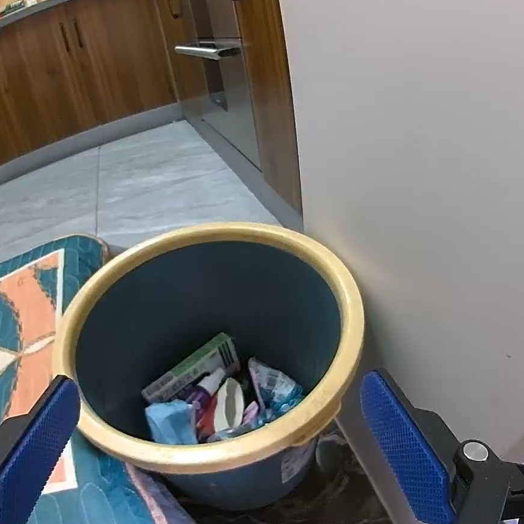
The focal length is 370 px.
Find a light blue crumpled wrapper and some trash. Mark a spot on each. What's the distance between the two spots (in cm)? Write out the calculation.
Light blue crumpled wrapper: at (171, 419), depth ≈ 35.5 cm
Trash: at (221, 394), depth ≈ 41.0 cm
Gap in the image plane ≈ 5.2 cm
Depth gap = 41.0 - 35.5 = 5.5 cm
Total distance = sqrt(gap in the image plane^2 + depth gap^2) = sqrt(5.2^2 + 5.5^2) = 7.6 cm
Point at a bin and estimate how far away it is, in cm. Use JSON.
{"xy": [353, 312], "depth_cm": 26.0}
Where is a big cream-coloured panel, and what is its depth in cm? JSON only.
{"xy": [490, 119], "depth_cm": 11.6}
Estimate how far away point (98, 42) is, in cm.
134.7
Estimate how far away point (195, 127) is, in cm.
148.9
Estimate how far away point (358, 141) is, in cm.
22.5
